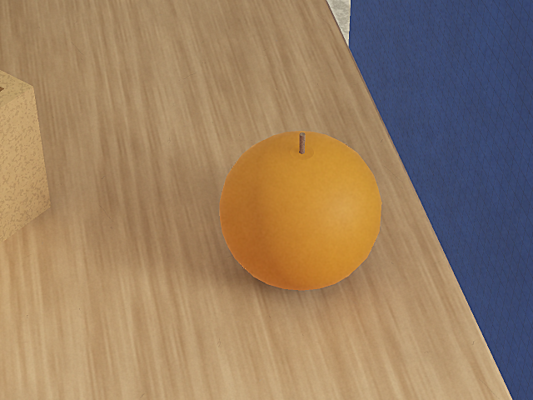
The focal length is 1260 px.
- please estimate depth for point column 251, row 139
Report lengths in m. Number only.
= 0.684
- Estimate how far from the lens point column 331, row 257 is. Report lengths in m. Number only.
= 0.559
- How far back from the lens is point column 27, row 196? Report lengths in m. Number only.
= 0.622
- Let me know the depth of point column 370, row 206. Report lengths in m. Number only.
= 0.566
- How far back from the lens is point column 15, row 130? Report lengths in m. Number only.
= 0.595
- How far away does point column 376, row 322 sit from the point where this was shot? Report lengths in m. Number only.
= 0.581
